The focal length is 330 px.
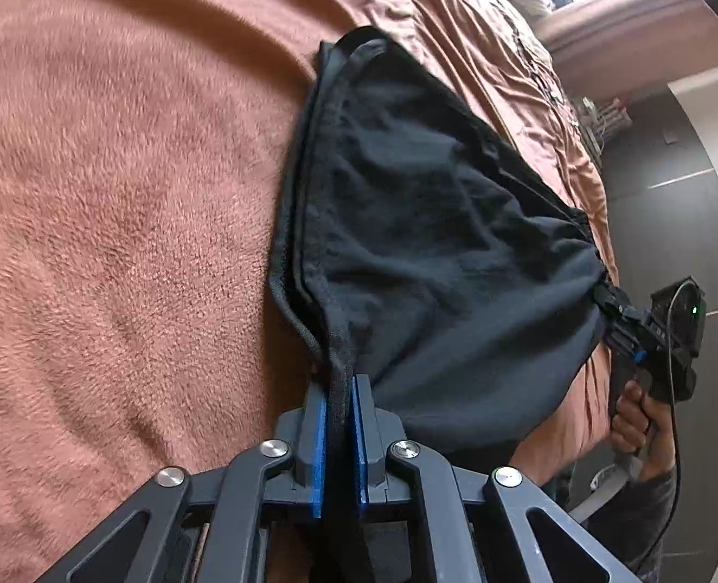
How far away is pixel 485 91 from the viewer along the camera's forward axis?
1.145 feet

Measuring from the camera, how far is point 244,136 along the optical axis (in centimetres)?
11.9

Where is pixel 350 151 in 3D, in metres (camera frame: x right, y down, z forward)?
(-0.003, -0.068, 0.152)

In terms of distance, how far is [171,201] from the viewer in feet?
0.316

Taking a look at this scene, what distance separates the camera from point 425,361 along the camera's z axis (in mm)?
137

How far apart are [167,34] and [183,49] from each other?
0.049 ft

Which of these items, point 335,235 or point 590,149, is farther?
point 590,149

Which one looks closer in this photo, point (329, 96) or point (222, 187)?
point (222, 187)

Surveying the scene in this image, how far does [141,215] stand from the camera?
0.089 metres

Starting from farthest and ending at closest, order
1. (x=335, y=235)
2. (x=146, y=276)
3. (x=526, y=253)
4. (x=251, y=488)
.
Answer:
(x=526, y=253) → (x=335, y=235) → (x=146, y=276) → (x=251, y=488)

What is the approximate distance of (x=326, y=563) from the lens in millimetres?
94

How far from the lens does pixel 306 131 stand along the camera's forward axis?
136 mm

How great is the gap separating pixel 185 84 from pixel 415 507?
164 mm

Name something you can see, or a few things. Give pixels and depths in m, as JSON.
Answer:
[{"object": "bed", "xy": [89, 191], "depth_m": 0.078}]

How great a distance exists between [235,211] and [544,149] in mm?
553

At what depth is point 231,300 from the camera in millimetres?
103

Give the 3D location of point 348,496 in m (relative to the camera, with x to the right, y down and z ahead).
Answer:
(-0.002, 0.066, 0.093)

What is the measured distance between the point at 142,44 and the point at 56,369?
5.44 inches
